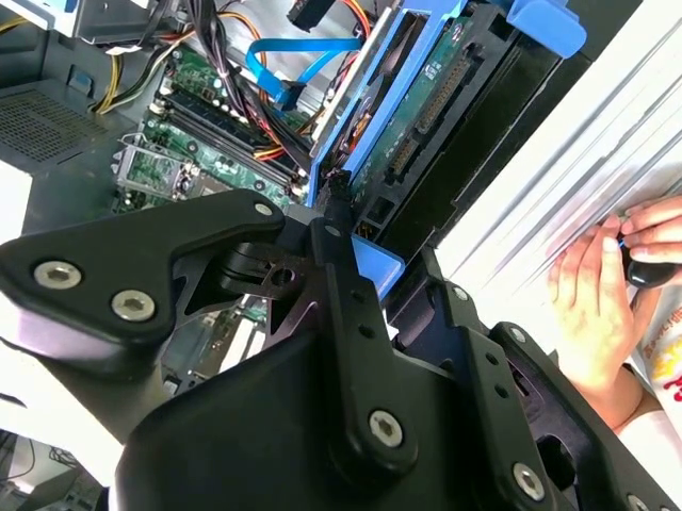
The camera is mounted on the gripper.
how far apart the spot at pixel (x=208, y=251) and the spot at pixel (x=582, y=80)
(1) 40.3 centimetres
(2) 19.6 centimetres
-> 1
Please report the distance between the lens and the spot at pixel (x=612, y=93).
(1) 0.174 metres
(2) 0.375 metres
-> 2
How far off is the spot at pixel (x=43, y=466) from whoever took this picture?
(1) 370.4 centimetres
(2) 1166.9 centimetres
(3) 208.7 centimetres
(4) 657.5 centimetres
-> 3
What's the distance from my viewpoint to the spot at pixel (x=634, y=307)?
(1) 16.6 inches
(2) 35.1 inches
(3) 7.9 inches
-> 1
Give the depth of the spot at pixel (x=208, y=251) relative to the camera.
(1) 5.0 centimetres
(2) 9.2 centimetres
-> 2
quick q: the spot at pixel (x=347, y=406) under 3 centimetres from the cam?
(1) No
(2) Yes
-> 1
